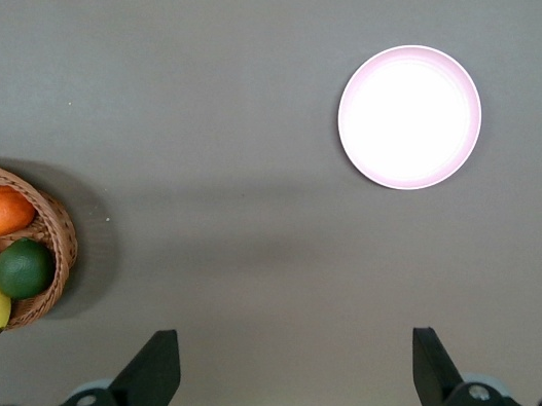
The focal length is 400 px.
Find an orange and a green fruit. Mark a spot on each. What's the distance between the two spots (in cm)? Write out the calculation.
Orange: at (12, 212), depth ≈ 53.7 cm
Green fruit: at (24, 266), depth ≈ 54.9 cm
Gap across the image ≈ 7.7 cm
Depth gap = 54.9 - 53.7 = 1.2 cm
Distance = √(gap across the image² + depth gap²) = √(7.7² + 1.2²) = 7.8 cm
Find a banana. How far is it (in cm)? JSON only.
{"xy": [1, 302], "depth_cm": 55.3}
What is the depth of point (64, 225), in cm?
57.0
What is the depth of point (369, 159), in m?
0.57
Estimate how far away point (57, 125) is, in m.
0.59
